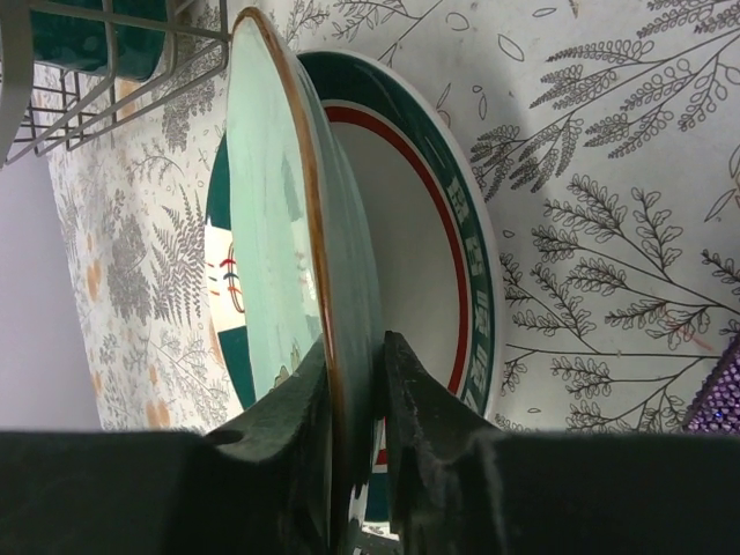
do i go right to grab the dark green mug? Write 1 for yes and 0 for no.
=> 0
